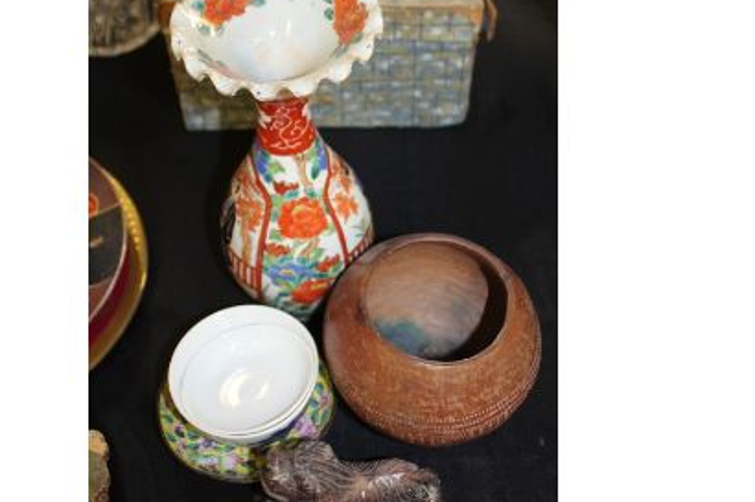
**Question:** Is the white porcelain bowl near (243, 374)'s width under 7.1 inches?
**Answer:** yes

**Question:** Find the distance between the gold rimmed plate and the camera. Reply in plain English.
**Answer:** Roughly 37.4 inches.

**Question:** Give me the direct distance from the carved soapstone figure near (339, 493) to the white porcelain bowl near (243, 374). Reply in plain English.
**Answer:** About 4.1 inches.

